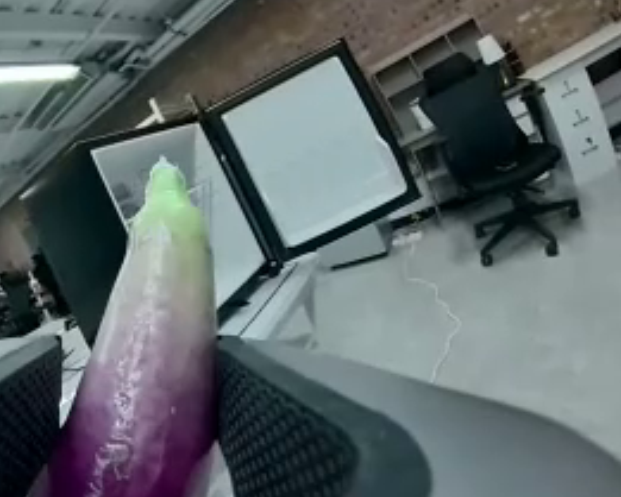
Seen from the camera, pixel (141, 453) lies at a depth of 7.5 centimetres.
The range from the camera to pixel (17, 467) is 6.5 centimetres.
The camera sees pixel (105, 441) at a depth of 7.3 centimetres.
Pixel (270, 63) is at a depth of 283.3 centimetres.
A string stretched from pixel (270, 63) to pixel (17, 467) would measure 319.8 centimetres.
